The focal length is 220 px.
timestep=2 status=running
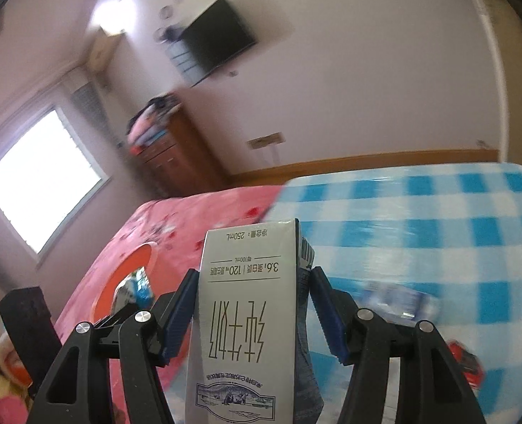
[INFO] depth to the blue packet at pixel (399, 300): 19.7 cm
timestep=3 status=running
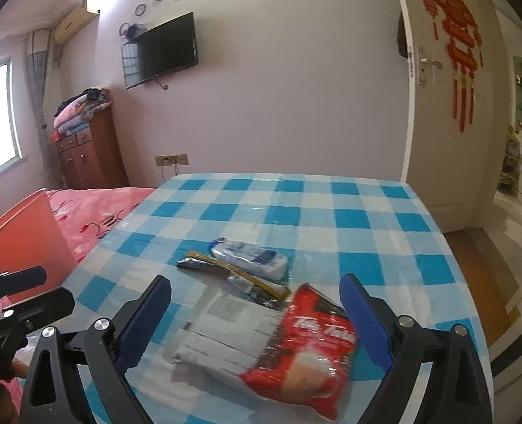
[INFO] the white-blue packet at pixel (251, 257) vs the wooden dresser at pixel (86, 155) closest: the white-blue packet
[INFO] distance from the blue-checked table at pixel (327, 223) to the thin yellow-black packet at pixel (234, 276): 17.5 cm
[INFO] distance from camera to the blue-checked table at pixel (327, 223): 33.1 cm
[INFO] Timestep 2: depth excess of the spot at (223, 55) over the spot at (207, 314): 110.6 cm
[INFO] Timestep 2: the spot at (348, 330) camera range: 6.8 cm
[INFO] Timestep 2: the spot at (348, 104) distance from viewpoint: 118.6 cm
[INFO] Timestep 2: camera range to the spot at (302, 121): 144.9 cm
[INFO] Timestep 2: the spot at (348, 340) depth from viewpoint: 6.4 cm
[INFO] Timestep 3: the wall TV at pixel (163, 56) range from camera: 116.3 cm
